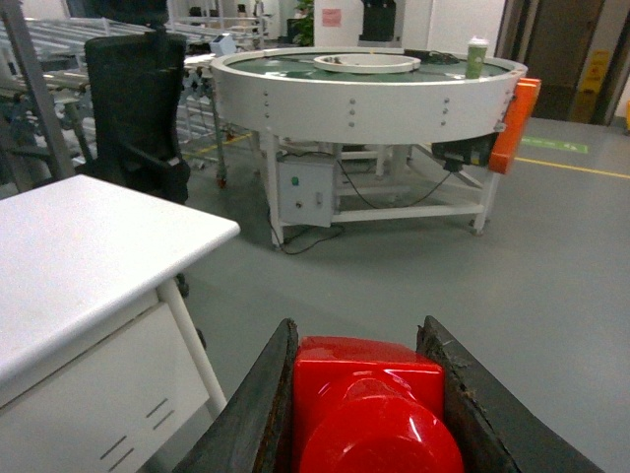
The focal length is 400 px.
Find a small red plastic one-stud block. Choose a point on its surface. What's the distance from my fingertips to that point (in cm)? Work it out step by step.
Where the fingertips would meet: pixel (355, 335), depth ≈ 10.1 cm
Small red plastic one-stud block: pixel (368, 398), depth ≈ 6.8 cm
Forward = object depth − fingertip depth = 6.8 − 10.1 = -3.3 cm
Right of the fingertips ≈ -0.1 cm
Down from the fingertips ≈ 0.4 cm
Total distance = √(forward² + right² + down²) = √((-3.3)² + (-0.1)² + 0.4²) = 3.3 cm
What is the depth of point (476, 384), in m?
0.07
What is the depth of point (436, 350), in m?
0.09
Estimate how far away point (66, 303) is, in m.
0.52
